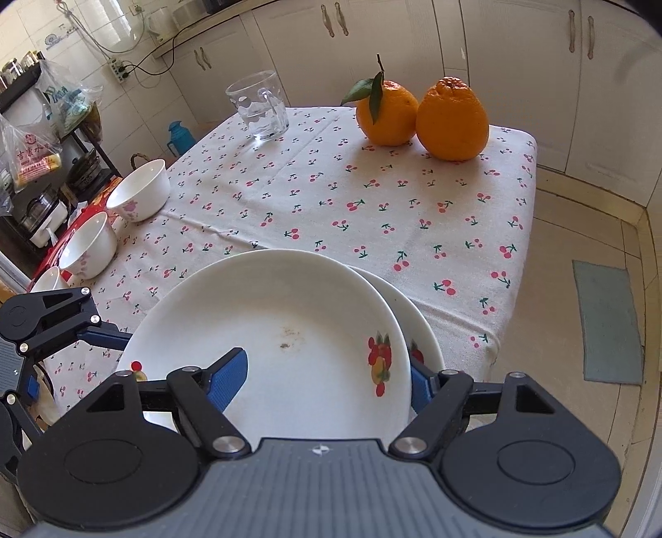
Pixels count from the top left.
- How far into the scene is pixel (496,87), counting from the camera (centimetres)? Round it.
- 72 cm.
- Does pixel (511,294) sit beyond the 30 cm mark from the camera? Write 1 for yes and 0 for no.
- 0
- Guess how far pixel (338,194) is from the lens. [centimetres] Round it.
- 31 cm.
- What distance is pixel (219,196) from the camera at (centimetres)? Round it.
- 38 cm.
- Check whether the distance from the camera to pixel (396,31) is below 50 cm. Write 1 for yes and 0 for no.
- 0
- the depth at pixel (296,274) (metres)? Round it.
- 0.17 m.
